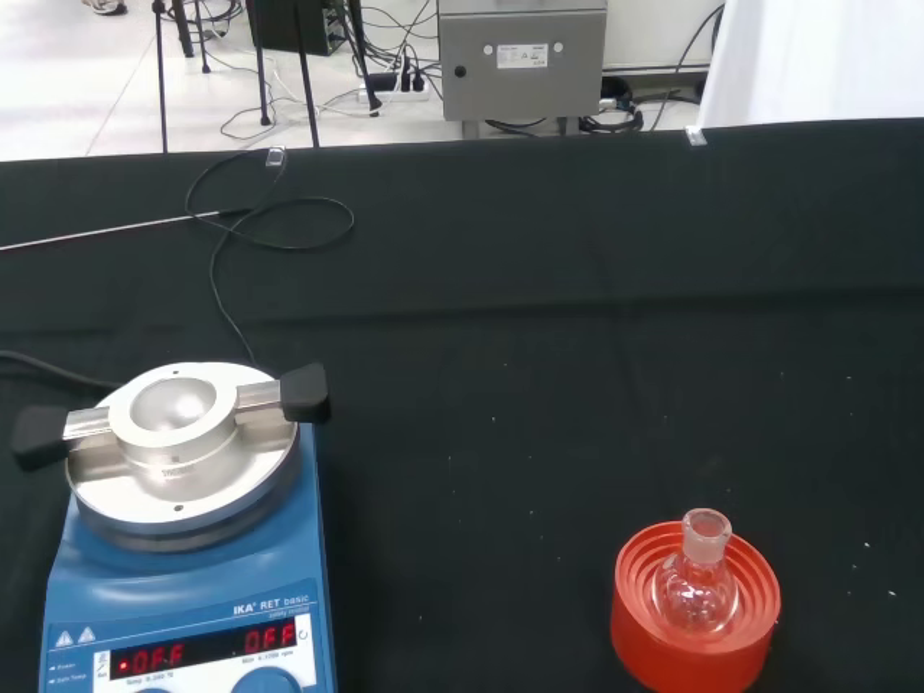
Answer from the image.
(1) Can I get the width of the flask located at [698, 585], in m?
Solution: 0.042 m wide.
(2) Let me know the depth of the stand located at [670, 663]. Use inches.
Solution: About 19.6 in.
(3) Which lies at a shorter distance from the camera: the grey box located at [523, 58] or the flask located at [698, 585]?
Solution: The flask, I think.
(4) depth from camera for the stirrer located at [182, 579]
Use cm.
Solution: 51.3 cm.
